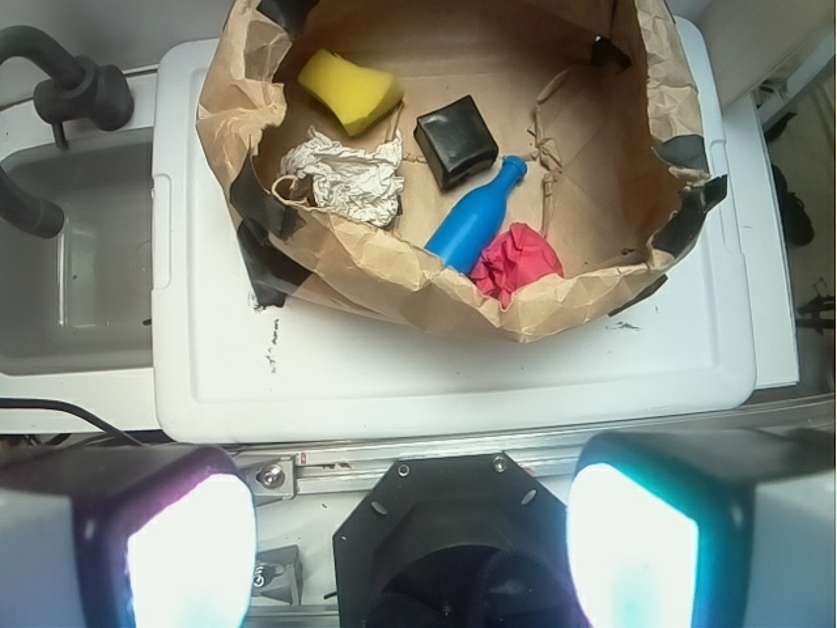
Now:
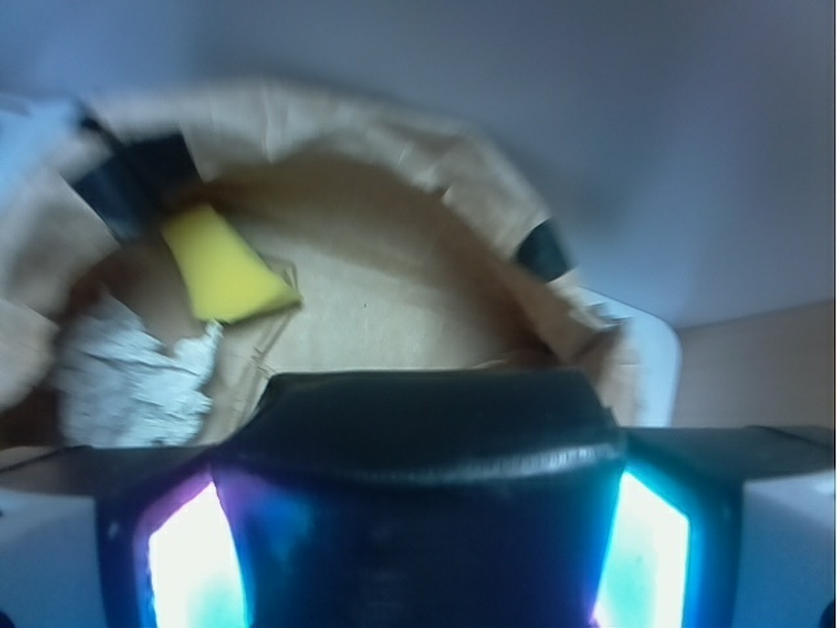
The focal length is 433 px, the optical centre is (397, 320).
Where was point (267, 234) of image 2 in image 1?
[363, 60]
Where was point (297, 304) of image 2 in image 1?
[401, 102]
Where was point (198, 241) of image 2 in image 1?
[324, 73]
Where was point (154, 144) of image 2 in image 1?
out of view
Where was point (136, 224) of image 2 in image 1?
[300, 35]
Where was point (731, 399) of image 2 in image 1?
[746, 35]
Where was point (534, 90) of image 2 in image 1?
out of view
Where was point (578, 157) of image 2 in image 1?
out of view
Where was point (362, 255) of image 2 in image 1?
[431, 52]
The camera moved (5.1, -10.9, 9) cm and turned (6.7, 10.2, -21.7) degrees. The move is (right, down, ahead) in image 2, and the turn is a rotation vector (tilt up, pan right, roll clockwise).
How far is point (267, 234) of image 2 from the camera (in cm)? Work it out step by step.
Same point in image 1: (363, 60)
Lens distortion: small
Corrected for the turn = (363, 60) rotated by (-6.7, -10.2, 21.7) degrees = (376, 113)
Disparity in y = 113 - 234 = -121 px
Pixels from centre = 113 - 320 = -207 px
Depth = (focal length · move down - pixels from centre · move ahead) / disparity = (433 · (-10.9) - (-207) · 9) / (-121) = (-4719.7 - (-1863)) / (-121) = -2856.7 / (-121) = 23.6 cm
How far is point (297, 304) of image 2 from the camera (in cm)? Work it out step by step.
Same point in image 1: (401, 102)
Lens distortion: small
Corrected for the turn = (401, 102) rotated by (-6.7, -10.2, 21.7) degrees = (394, 163)
Disparity in y = 163 - 304 = -141 px
Pixels from centre = 163 - 320 = -157 px
Depth = (focal length · move down - pixels from centre · move ahead) / disparity = (433 · (-10.9) - (-157) · 9) / (-141) = (-4719.7 - (-1413)) / (-141) = -3306.7 / (-141) = 23.5 cm
